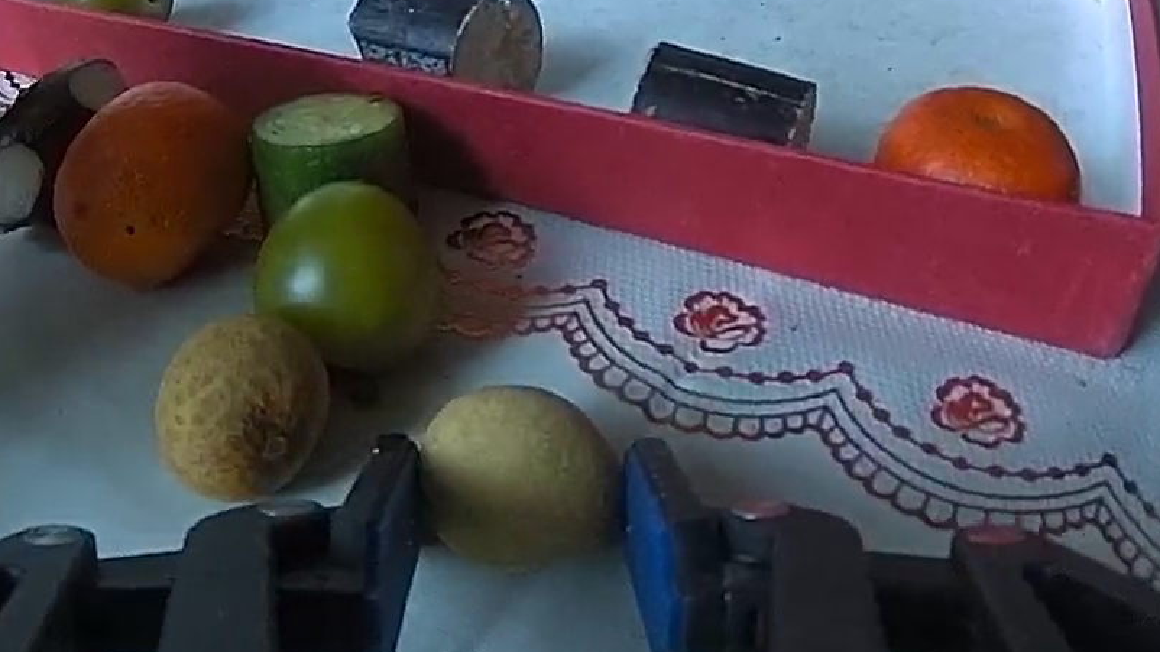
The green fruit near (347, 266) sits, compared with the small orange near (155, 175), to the right in the photo.
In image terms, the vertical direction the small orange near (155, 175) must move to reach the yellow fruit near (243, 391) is down.
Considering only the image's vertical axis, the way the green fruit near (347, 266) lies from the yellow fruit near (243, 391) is up.
